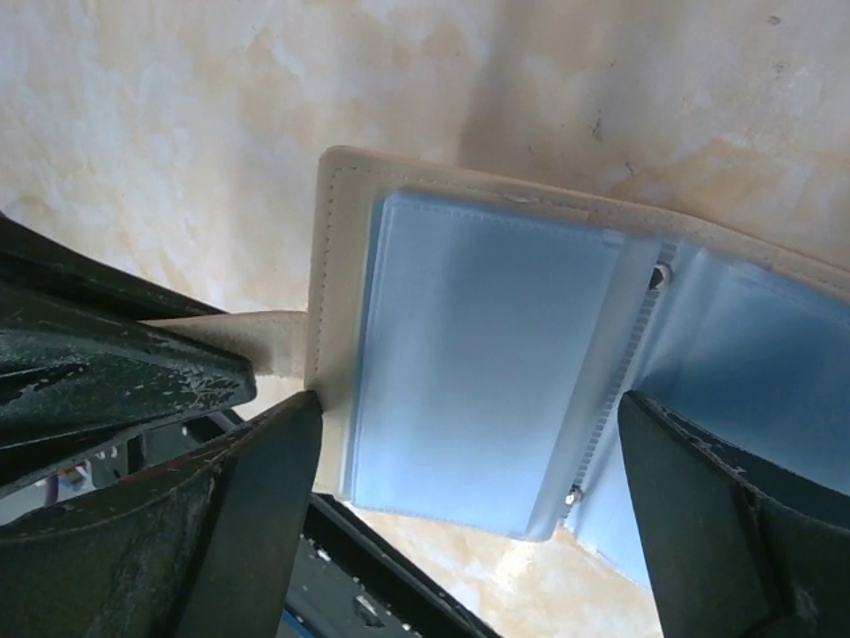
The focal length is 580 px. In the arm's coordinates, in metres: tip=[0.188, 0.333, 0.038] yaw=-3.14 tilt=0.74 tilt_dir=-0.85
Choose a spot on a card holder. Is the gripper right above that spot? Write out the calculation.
Card holder: pixel (480, 358)
Going straight down, the gripper lands at: (469, 402)
Offset right in the picture: about 0.007 m
Offset up in the picture: about 0.016 m
Picture right, in the arm's axes = (cos(yaw), sin(yaw)) = (cos(-3.14), sin(-3.14)) = (-1.000, -0.002)
Picture up, in the arm's axes = (-sin(yaw), cos(yaw)) = (0.002, -1.000)
Move = offset right * picture right + offset up * picture up = 0.007 * (-1.000, -0.002) + 0.016 * (0.002, -1.000) = (-0.007, -0.016) m
New position = tip + move = (0.188, 0.333) + (-0.007, -0.016) = (0.181, 0.317) m
Distance to move = sqrt((-0.007)^2 + (-0.016)^2) = 0.017 m
Lined up (within 0.02 m)? 0.017 < 0.02, so yes
